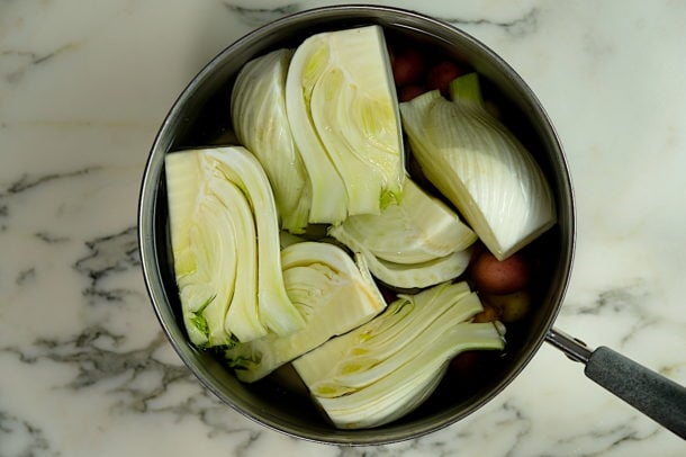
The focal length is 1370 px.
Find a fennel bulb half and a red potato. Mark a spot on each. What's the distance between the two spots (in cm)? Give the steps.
Fennel bulb half: pixel (396, 357), depth ≈ 65.4 cm
Red potato: pixel (501, 274), depth ≈ 66.0 cm
Difference in the image plane ≈ 6.4 cm
Depth difference = 66.0 - 65.4 = 0.6 cm
Total distance = √(difference in the image plane² + depth difference²) = √(6.4² + 0.6²) = 6.4 cm
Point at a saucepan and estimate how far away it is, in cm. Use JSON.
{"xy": [458, 393], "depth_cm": 67.3}
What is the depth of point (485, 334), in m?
0.653
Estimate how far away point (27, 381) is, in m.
0.708
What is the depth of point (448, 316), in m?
0.657
